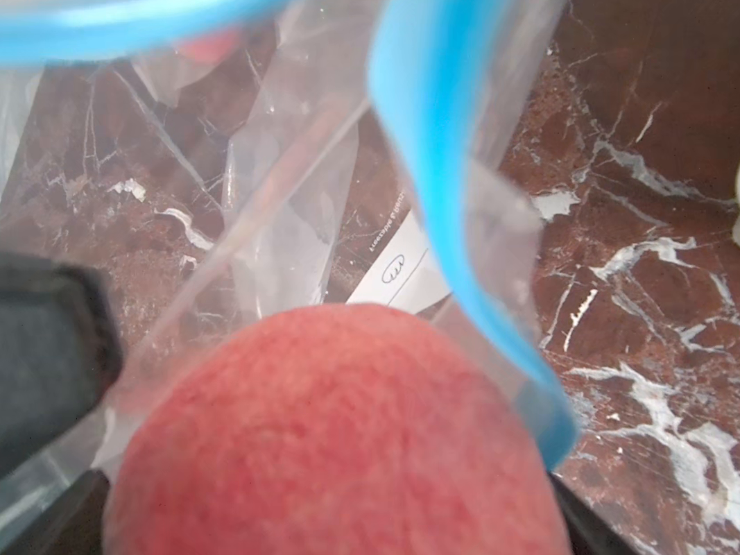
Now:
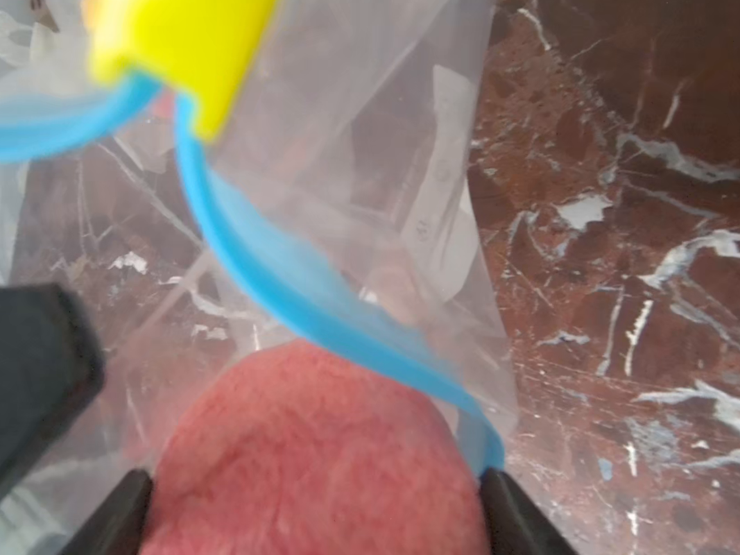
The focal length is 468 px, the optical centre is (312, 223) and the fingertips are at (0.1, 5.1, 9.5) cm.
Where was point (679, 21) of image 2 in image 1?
[666, 49]
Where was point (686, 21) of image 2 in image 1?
[672, 50]
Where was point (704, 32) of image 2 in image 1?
[686, 63]
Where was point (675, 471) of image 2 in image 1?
[589, 436]
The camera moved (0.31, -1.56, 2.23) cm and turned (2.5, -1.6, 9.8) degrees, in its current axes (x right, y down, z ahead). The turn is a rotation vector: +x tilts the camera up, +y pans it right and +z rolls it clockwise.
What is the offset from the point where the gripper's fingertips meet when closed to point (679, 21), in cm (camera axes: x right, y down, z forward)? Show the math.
Match in image 1: (666, 49)
Lens distortion: small, but non-square pixels can throw off triangulation
Estimated depth ≈ 20.6 cm
Right of the camera ≈ 16.2 cm
Down from the camera ≈ -8.3 cm
Offset = (right, down, depth) − fingertips = (16.2, -8.3, 20.6) − (0.1, 5.1, 9.5) = (16.1, -13.4, 11.1) cm
Between the fingers? no
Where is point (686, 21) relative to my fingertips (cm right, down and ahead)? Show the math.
Match in image 1: (672, 50)
Lens distortion: small, but non-square pixels can throw off triangulation
Estimated depth ≈ 20.4 cm
Right of the camera ≈ 16.4 cm
Down from the camera ≈ -8.2 cm
Offset = (right, down, depth) − fingertips = (16.4, -8.2, 20.4) − (0.1, 5.1, 9.5) = (16.3, -13.3, 10.9) cm
Between the fingers? no
